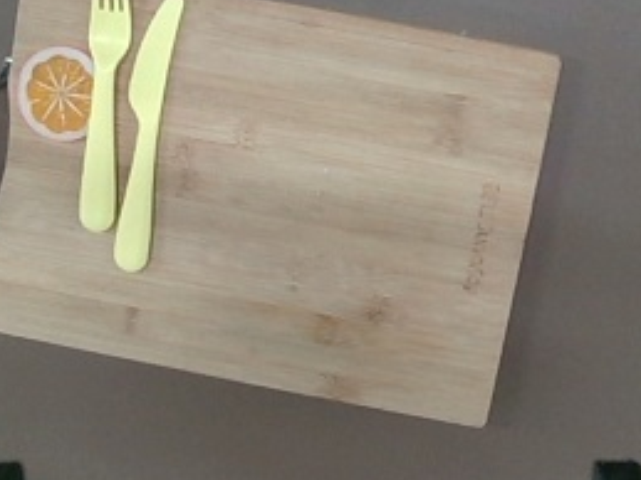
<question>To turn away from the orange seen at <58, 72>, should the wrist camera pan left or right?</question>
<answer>right</answer>
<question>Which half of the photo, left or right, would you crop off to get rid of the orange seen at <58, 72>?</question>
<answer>left</answer>
